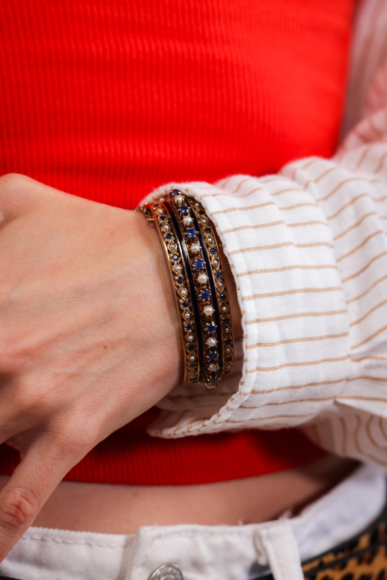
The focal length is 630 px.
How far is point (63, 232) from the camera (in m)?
0.185
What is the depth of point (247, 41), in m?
0.231
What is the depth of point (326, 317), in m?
0.196
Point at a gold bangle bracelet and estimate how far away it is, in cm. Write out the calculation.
Position in the image: (195, 285)
Opposite edges: (174, 189), (216, 384)
Span in pixels = √((216 − 174)² + (384 − 189)²) = 199 px
True span ≈ 6.0 cm
Distance = focal length × true span / span in pixels = 630 × 6.0 / 199 = 19.0 cm
